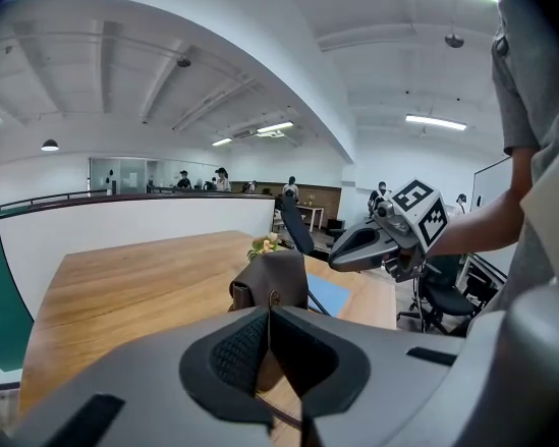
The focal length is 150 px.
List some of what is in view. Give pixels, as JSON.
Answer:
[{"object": "backpack", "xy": [272, 279]}]

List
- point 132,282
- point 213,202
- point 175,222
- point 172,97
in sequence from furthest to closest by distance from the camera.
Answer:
point 172,97 → point 213,202 → point 175,222 → point 132,282

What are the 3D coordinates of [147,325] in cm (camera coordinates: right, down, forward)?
(-27.9, 21.9, 22.2)

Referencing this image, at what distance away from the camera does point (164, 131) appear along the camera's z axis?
14.461 ft

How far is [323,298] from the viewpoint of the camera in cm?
41.8

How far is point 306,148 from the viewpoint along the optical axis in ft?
15.703

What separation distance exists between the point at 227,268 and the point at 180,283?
0.180 m

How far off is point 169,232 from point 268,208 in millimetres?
849

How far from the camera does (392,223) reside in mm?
209

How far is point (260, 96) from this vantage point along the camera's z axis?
3.240 m

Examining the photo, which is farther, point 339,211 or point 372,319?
point 339,211

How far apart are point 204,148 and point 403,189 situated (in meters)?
7.126

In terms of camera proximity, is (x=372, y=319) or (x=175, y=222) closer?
(x=372, y=319)

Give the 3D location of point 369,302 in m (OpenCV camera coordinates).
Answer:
(0.288, 0.249, 0.422)

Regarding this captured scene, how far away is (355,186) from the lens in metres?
3.987

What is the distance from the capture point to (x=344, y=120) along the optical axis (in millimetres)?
2885

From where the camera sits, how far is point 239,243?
0.820m

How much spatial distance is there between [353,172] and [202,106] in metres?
4.761
